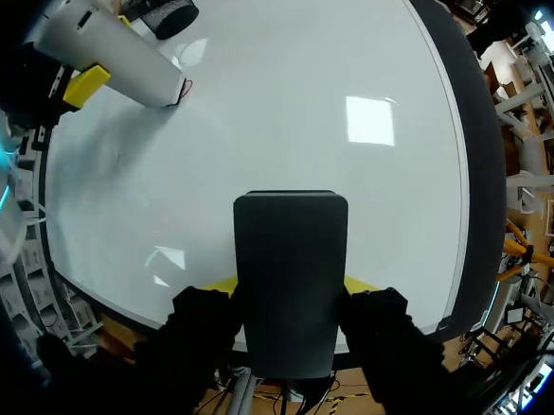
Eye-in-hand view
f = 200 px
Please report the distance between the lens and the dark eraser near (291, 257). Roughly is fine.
8 centimeters
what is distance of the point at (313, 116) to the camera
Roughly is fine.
18 centimeters
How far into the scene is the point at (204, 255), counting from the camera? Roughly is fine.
20 centimeters
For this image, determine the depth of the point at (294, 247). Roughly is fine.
8 centimeters
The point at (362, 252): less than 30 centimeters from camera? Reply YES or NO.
YES
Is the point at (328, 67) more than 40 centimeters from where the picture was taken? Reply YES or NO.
NO
